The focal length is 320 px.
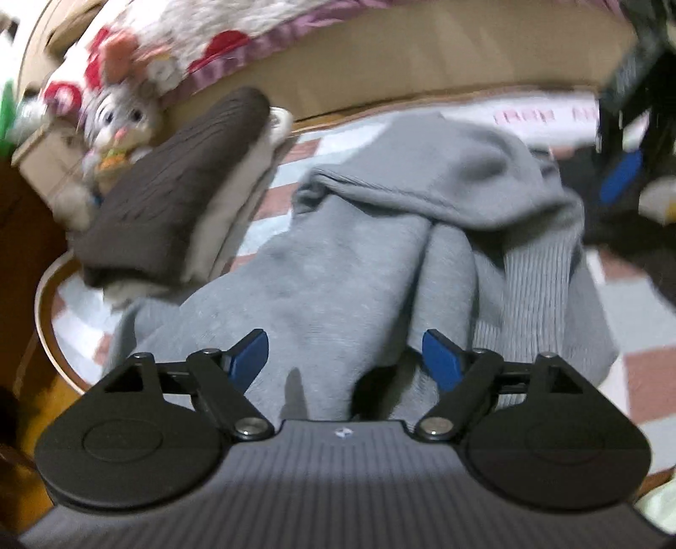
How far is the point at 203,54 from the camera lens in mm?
527

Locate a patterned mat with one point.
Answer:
(642,372)

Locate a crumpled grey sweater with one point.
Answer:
(359, 262)

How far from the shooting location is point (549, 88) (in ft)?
1.228

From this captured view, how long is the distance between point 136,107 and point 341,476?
2.461 ft

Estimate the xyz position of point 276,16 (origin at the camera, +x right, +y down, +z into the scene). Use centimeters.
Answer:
(-12.5, -47.1, 45.6)

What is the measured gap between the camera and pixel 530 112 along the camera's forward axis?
35.2 centimetres

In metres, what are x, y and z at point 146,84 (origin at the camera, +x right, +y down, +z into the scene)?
(-0.432, -0.396, 0.513)

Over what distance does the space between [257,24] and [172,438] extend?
26.74 inches

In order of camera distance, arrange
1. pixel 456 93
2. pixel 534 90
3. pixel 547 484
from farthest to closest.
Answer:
pixel 456 93, pixel 534 90, pixel 547 484

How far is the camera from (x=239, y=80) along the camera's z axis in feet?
2.023

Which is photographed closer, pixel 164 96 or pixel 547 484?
pixel 547 484

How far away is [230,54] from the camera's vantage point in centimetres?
54.9

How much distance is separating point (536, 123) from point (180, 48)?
0.695 meters

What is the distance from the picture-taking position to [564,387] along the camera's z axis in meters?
0.072

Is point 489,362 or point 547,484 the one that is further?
point 489,362

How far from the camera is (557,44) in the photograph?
1.051ft

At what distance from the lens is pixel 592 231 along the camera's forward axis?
188 millimetres

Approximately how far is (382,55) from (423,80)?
87 mm
